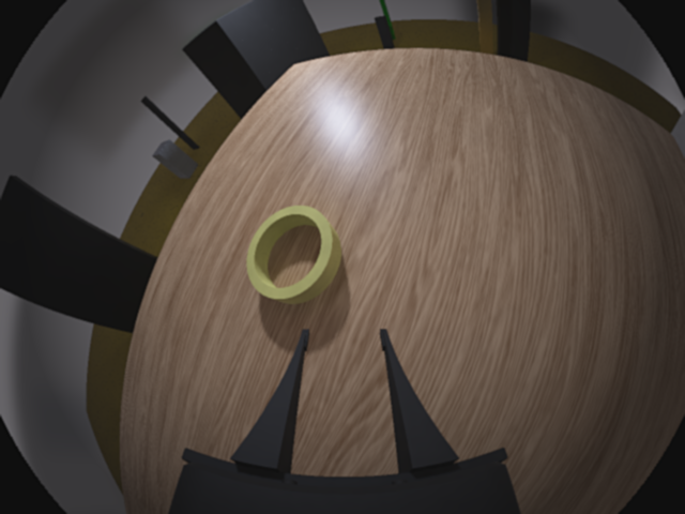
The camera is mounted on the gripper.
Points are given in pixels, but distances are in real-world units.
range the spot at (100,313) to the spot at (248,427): 56.4 inches
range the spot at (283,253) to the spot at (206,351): 6.2 inches
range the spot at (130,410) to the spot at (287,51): 59.4 inches
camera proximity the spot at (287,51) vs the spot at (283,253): the spot at (283,253)
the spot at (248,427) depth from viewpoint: 7.3 inches
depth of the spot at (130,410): 10.1 inches
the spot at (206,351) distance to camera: 9.3 inches
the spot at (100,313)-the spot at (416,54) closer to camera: the spot at (416,54)
